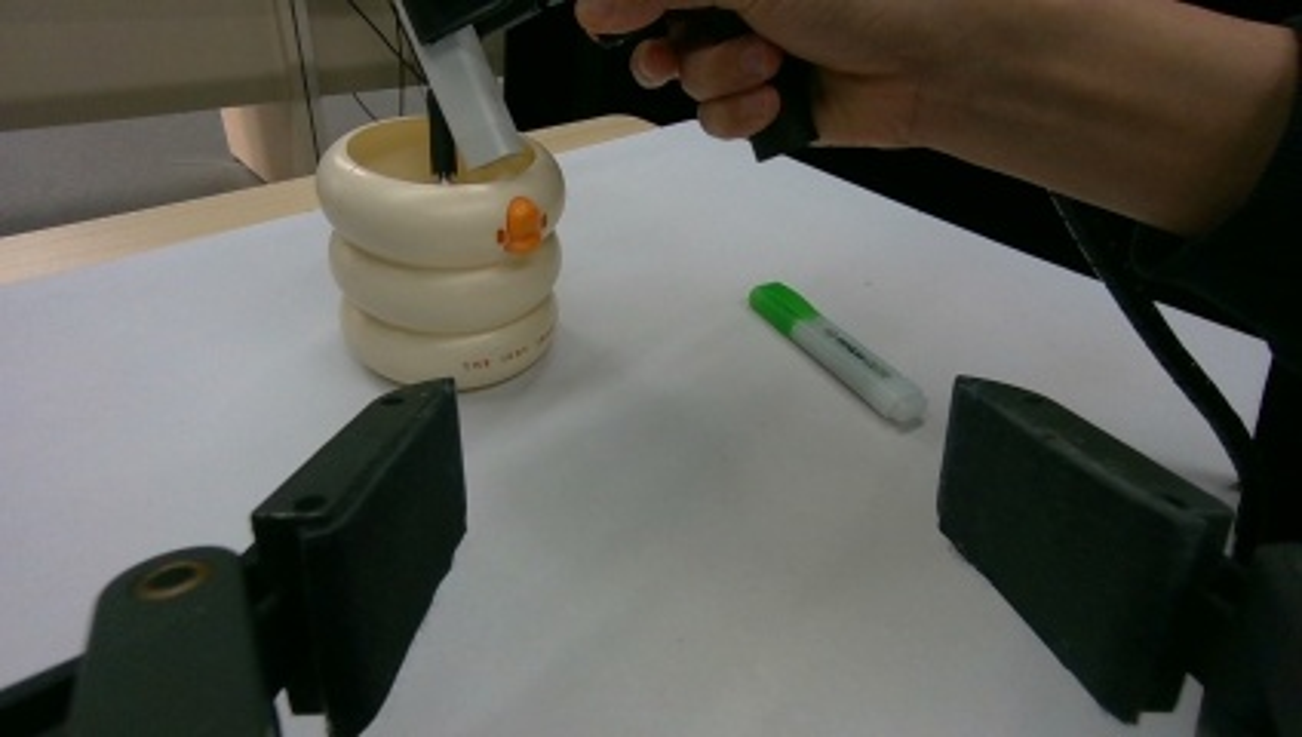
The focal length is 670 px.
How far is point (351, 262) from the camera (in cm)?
27.4
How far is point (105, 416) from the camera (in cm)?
26.9
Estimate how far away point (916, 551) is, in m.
0.271
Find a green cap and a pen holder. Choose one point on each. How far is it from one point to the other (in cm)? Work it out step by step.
Green cap: pixel (778, 305), depth ≈ 38.7 cm
Pen holder: pixel (446, 250), depth ≈ 25.8 cm
Offset in the image plane ≈ 15.3 cm
Depth offset = 38.7 - 25.8 = 12.9 cm
Distance = √(offset in the image plane² + depth offset²) = √(15.3² + 12.9²) = 20.0 cm
